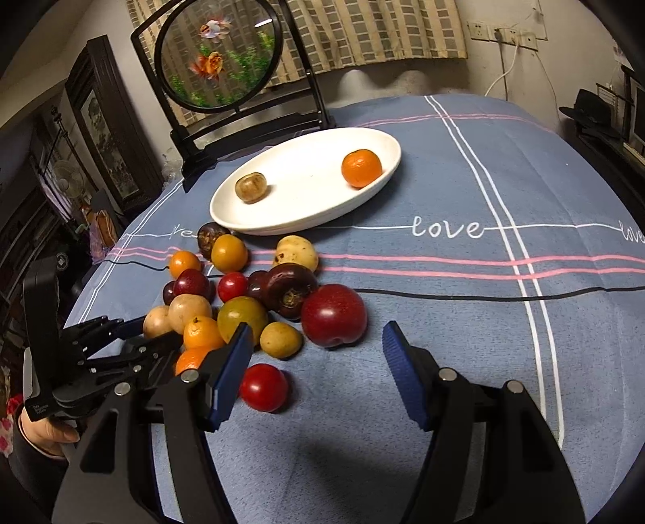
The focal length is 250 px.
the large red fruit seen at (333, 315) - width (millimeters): 41
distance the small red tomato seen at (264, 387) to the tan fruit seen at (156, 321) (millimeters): 139
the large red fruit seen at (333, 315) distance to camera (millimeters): 140
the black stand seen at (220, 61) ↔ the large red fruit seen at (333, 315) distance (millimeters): 520
